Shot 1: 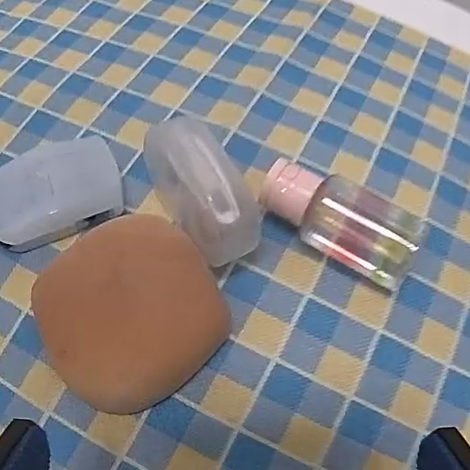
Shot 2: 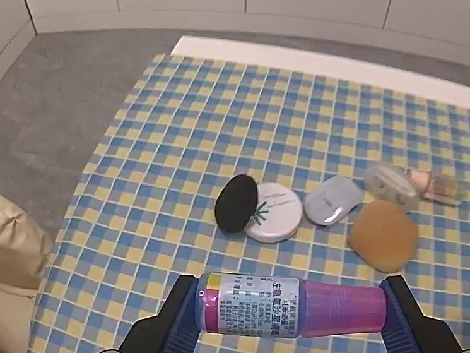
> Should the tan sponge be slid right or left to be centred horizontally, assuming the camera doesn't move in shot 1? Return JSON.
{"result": "right"}
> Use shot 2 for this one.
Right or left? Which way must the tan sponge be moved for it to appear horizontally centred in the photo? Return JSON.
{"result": "left"}
